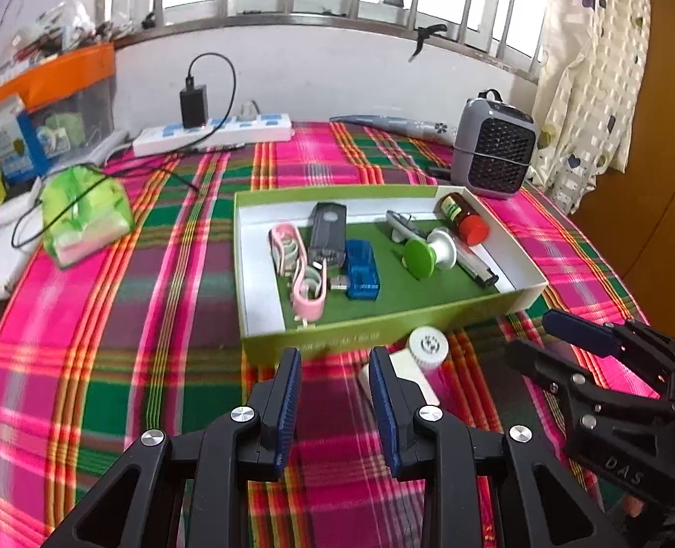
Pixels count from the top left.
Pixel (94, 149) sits 41 centimetres from the camera.
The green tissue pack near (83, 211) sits 20 centimetres from the camera.
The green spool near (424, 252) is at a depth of 22 centimetres.
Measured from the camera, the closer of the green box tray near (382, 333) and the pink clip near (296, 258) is the green box tray.
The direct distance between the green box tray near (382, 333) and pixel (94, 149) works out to 62 centimetres.
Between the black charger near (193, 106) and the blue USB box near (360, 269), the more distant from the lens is the black charger.
